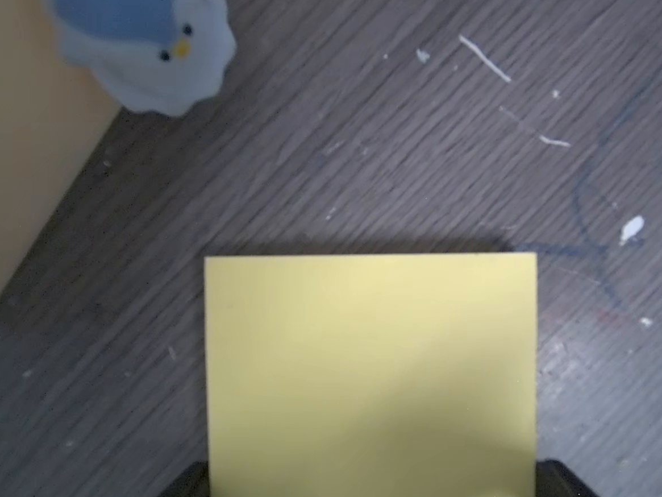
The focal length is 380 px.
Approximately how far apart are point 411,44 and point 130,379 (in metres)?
0.105

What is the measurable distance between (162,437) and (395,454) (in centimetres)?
5.9

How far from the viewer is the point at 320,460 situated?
8.3cm

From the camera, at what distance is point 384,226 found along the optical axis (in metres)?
0.096

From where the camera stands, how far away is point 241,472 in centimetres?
8.4

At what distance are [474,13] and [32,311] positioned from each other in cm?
12.9

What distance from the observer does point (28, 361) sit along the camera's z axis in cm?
10.0

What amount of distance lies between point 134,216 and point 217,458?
57 millimetres

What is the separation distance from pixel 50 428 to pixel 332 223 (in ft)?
0.277

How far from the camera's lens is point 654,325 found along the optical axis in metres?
0.091

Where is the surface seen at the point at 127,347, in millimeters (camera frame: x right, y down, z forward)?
(-50, 23, 99)

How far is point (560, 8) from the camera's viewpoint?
0.094 metres

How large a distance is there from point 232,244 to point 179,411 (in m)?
0.042

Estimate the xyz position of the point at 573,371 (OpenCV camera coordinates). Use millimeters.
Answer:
(63, 30, 92)

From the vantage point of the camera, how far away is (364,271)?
3.27 inches

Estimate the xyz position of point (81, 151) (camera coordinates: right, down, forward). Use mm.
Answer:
(-60, -22, 100)

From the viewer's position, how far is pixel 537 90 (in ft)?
0.309

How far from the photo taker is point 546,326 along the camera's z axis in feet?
0.304
